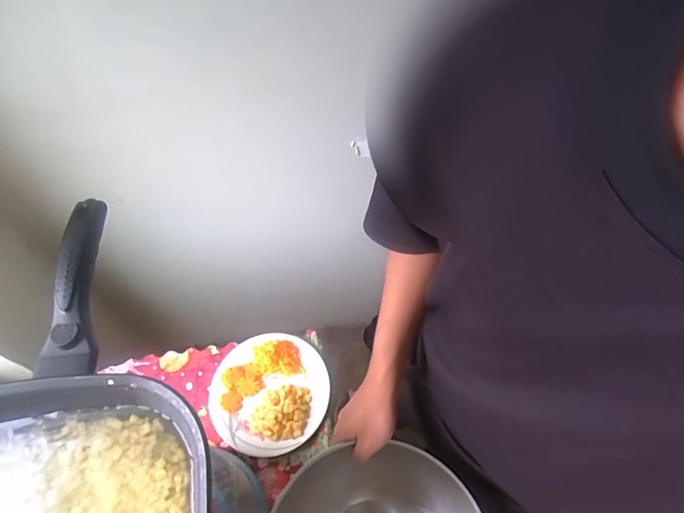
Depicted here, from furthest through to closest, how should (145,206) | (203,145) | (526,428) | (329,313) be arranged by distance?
(329,313) > (145,206) > (203,145) > (526,428)

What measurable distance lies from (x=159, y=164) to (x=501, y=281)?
0.712 metres

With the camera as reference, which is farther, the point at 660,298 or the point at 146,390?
the point at 146,390

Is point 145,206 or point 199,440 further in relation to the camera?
point 145,206

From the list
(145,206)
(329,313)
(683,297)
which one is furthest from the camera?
(329,313)

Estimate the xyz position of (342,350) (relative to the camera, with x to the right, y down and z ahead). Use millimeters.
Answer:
(2, 341, 1478)

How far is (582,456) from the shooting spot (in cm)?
25.5

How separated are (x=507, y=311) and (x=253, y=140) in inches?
23.17

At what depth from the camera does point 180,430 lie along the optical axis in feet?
1.182

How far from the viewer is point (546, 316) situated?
238 mm

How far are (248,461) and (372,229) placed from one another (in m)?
0.486

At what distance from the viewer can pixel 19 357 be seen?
2.693ft

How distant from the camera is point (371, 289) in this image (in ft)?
4.371

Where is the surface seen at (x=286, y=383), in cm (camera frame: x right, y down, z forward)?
(-10.2, 23.2, 74.8)

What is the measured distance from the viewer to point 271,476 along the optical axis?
0.668 m

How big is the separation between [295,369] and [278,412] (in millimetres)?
89

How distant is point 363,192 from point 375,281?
1.398ft

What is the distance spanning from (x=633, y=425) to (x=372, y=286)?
3.619 feet

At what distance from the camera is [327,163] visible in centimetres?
83.3

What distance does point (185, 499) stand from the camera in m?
0.340

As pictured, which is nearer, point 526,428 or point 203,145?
point 526,428

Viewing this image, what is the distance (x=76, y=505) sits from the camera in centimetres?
33.6

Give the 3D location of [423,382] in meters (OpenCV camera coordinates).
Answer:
(0.094, 0.145, 0.470)
